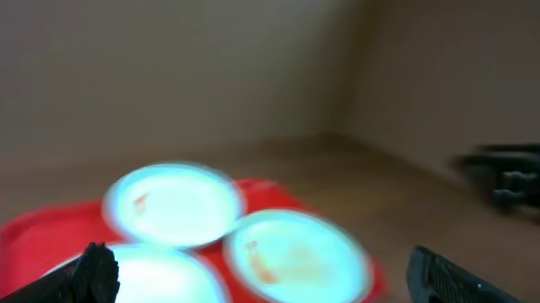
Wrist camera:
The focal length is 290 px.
Say whether the arm needs to shift left or right to align with the tray at (35, 239).
a. right
b. left
Answer: b. left
Is the gripper going to be short of the tray at (35, 239) even after moving 9 centimetres in the direction it points?
a. No
b. Yes
Answer: b. Yes
